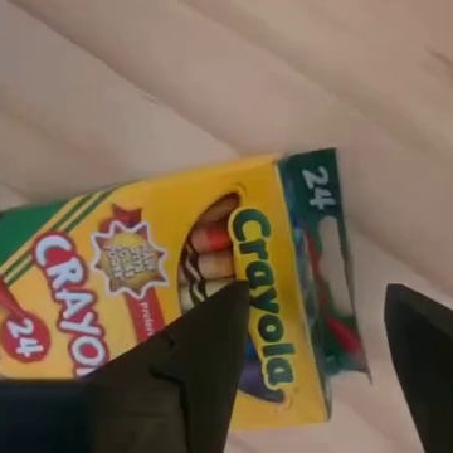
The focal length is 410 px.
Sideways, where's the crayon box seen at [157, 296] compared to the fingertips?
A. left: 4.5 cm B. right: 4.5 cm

A

